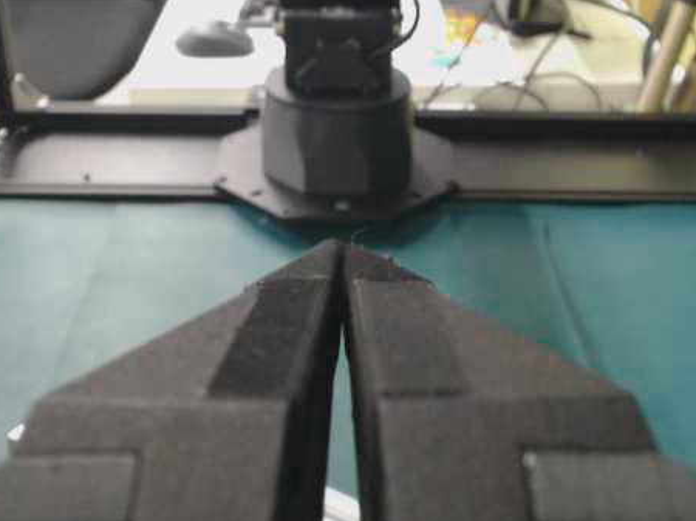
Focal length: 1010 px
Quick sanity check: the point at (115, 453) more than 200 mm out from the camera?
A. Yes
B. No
B
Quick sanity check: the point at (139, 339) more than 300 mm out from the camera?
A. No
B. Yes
B
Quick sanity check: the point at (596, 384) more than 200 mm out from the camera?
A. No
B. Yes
A
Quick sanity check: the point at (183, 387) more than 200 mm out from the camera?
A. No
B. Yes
A
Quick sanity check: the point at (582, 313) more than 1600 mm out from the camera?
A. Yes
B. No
B
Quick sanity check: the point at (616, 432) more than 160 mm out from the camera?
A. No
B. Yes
A
